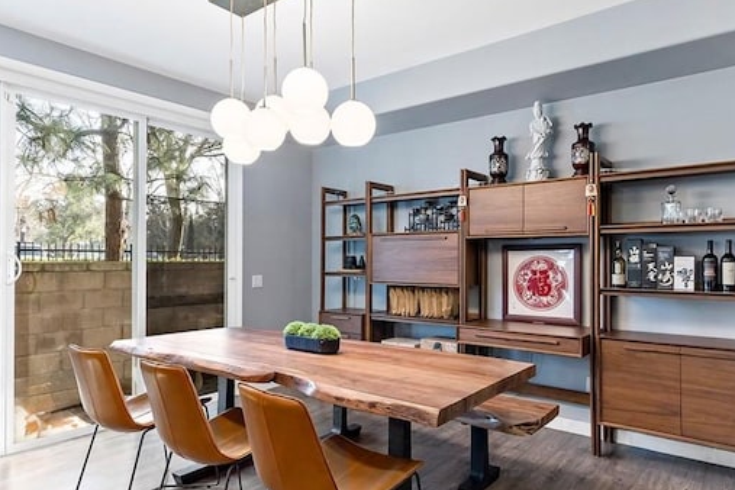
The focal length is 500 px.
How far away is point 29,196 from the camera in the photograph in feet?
11.0

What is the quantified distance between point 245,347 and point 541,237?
2162 millimetres

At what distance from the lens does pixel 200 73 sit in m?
4.06

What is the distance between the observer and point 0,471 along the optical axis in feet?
9.63

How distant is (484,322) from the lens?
386cm

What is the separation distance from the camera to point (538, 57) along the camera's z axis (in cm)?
330

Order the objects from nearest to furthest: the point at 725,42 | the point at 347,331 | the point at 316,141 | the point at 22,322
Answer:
the point at 316,141 < the point at 725,42 < the point at 22,322 < the point at 347,331

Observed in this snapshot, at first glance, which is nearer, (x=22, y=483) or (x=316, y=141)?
(x=316, y=141)

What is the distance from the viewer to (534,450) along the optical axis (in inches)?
130

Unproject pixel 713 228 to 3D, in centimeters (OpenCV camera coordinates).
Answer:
(195, -9, 282)

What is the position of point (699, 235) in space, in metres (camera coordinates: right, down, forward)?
(2.09, -0.06, 3.15)

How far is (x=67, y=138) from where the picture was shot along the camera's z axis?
3534 mm

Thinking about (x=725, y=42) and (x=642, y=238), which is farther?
(x=642, y=238)

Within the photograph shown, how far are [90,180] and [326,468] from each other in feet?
9.95

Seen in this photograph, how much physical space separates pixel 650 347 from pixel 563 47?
6.37ft

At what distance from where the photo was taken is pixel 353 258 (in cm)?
483

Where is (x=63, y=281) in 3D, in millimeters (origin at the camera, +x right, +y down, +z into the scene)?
(-2128, 259, 3503)

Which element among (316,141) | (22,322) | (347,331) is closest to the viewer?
(316,141)

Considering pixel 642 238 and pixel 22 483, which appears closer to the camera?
pixel 22 483

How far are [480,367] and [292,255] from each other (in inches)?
123

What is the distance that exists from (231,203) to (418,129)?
6.04 ft

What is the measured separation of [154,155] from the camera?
4035 millimetres

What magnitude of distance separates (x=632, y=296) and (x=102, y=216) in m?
3.75
